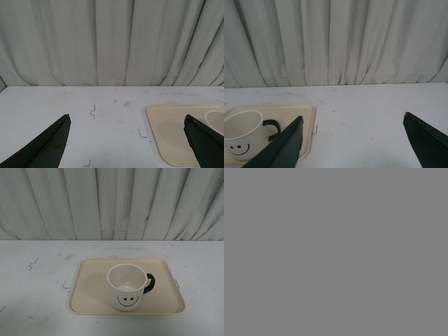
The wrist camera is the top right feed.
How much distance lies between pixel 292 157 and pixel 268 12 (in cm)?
50.4

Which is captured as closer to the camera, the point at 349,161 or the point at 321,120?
the point at 349,161

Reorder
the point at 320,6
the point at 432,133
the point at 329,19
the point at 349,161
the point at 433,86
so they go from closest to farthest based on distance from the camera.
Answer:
the point at 432,133, the point at 349,161, the point at 320,6, the point at 329,19, the point at 433,86

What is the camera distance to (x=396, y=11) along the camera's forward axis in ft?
1.528

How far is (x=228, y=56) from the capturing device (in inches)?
20.75

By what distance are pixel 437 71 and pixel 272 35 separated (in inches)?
27.71

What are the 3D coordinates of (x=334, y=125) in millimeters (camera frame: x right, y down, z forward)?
(-5, 125, 443)

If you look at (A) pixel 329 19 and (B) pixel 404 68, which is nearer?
(A) pixel 329 19

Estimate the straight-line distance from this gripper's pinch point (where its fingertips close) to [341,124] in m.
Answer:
0.359

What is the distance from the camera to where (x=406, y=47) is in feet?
1.773

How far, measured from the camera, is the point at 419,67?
1.957ft

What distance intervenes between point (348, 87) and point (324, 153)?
333mm

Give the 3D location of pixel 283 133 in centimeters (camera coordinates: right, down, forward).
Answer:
(-3.0, 2.7, 7.9)

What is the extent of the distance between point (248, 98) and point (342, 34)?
459 mm

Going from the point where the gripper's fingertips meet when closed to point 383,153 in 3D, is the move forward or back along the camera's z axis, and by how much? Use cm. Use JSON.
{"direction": "forward", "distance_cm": 25.7}

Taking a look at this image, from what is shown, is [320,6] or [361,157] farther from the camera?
[320,6]

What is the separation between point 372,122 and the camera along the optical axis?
0.451m

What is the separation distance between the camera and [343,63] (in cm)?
56.4

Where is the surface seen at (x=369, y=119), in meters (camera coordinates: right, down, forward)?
(0.112, 0.113, 0.464)

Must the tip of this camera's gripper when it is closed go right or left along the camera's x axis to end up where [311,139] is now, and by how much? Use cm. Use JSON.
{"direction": "left", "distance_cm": 7.8}

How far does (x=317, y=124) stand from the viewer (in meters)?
0.445

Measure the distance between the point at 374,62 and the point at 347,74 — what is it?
123 mm

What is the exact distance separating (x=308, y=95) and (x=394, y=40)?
40.2 centimetres

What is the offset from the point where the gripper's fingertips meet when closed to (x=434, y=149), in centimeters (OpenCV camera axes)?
(4.4, 1.1, -2.8)

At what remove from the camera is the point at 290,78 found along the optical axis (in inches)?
23.93

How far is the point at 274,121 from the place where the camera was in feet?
1.140

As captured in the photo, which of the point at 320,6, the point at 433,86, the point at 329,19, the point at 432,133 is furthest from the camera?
the point at 433,86
